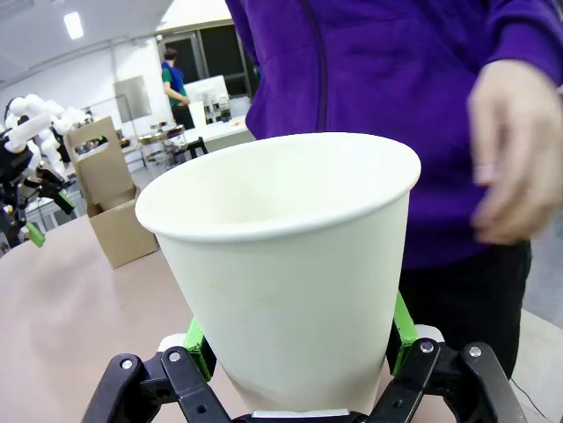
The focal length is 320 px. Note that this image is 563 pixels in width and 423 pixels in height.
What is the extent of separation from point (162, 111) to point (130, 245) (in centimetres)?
586.6

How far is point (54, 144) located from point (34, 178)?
2.494 metres

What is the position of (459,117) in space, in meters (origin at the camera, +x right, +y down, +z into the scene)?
(0.155, -0.088, 0.239)

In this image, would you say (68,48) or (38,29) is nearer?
(38,29)

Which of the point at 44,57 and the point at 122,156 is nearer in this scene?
the point at 122,156

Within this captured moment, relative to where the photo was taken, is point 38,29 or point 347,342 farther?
point 38,29

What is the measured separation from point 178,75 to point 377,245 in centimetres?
430.8

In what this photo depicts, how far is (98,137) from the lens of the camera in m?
0.475

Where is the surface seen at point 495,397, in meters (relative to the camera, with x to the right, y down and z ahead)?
(0.059, 0.049, 0.064)

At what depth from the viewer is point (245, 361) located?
90 mm

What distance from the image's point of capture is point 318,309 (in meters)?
0.075

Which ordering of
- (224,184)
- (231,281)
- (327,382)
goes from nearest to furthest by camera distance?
(231,281) → (327,382) → (224,184)

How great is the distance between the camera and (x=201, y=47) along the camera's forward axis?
5483 millimetres

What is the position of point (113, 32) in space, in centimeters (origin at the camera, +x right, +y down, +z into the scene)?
(-284.5, -313.7, 420.3)

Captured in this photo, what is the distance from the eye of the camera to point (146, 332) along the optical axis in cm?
30.7

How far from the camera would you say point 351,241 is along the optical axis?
6.7 centimetres

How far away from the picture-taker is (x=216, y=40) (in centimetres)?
557.3

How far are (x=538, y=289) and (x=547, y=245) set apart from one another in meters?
0.507

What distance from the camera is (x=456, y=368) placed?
0.275 feet

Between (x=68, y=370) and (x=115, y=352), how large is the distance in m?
0.064

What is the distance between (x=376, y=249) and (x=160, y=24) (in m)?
6.288

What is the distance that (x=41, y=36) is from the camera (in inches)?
117.28

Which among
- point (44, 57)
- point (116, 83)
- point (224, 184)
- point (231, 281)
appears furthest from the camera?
point (116, 83)
